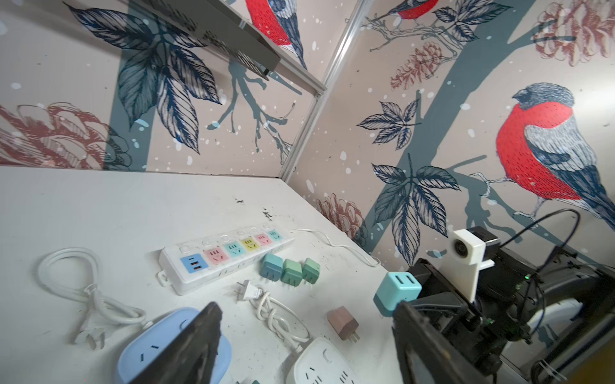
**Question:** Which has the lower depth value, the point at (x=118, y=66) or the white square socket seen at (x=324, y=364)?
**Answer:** the white square socket seen at (x=324, y=364)

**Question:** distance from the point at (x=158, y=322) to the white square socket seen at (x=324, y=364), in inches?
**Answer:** about 9.5 in

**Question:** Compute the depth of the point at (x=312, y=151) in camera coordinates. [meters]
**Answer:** about 0.978 m

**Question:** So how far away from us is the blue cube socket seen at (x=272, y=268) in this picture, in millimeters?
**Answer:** about 443 mm

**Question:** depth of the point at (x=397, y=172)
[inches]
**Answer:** about 30.1 in

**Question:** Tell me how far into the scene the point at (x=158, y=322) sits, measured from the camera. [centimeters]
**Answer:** about 29.1 cm

